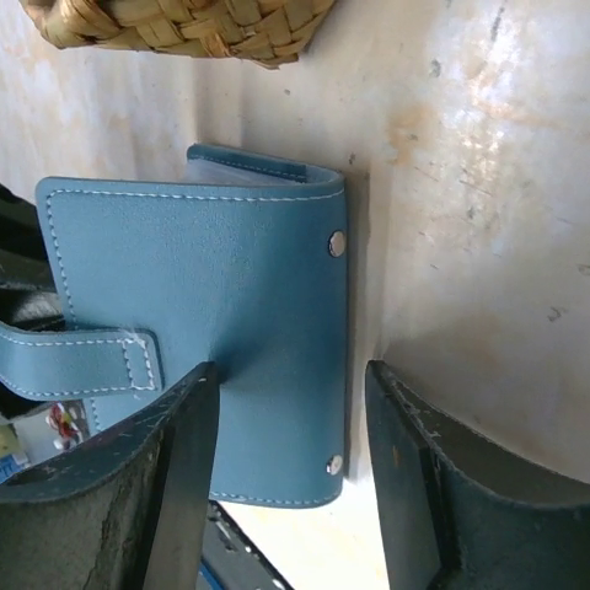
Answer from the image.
* **end effector lateral offset to the teal-blue leather card holder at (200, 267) (centimetres; use signs: + is right):** -2.3
* **the brown woven tray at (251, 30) sideways correction (centimetres; use signs: + is right):** -0.8
